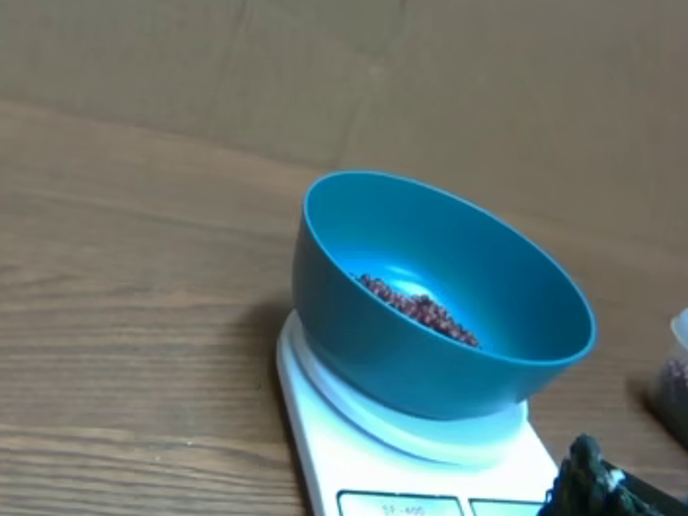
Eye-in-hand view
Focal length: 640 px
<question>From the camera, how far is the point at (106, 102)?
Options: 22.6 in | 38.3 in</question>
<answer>22.6 in</answer>
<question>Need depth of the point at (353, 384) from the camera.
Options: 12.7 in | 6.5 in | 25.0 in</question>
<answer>12.7 in</answer>
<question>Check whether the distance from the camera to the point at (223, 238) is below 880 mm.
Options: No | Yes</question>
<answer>Yes</answer>
